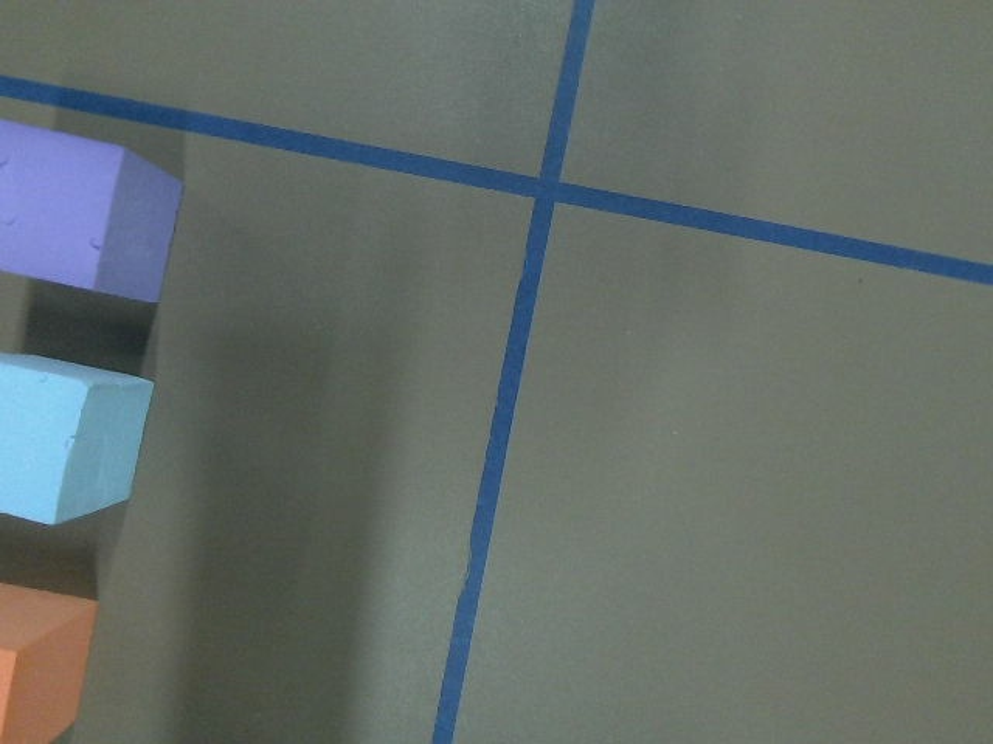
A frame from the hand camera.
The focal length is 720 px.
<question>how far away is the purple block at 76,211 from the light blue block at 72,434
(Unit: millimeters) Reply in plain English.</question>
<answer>It's about 90 mm.</answer>
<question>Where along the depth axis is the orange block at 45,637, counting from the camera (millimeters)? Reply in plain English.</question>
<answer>It's about 308 mm away.</answer>
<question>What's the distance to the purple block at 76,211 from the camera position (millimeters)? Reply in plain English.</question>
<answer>About 287 mm.</answer>
